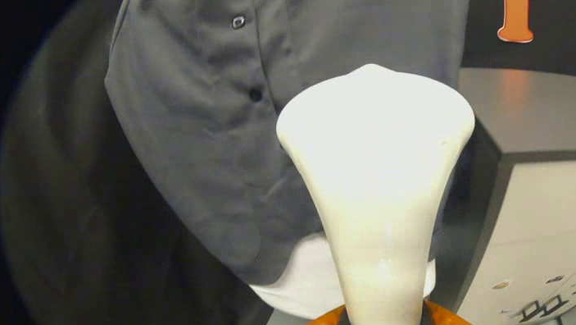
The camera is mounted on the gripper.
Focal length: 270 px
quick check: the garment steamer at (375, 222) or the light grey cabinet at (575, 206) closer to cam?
garment steamer

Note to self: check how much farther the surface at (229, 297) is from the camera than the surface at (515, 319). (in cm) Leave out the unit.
51.0

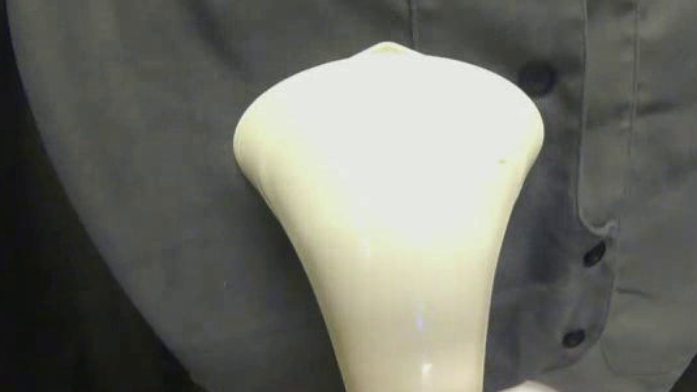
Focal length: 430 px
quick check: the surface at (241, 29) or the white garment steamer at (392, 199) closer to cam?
white garment steamer at (392, 199)

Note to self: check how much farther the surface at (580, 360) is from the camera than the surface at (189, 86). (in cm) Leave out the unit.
8.8

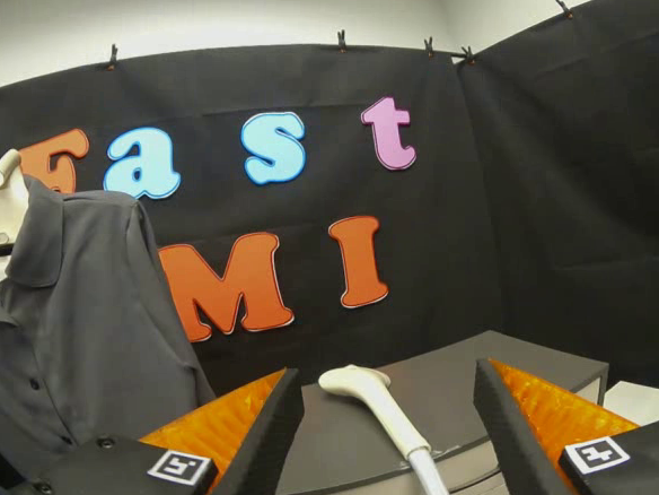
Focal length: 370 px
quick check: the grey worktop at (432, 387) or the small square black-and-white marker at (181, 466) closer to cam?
small square black-and-white marker

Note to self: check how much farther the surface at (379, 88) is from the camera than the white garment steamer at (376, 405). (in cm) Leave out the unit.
89.4

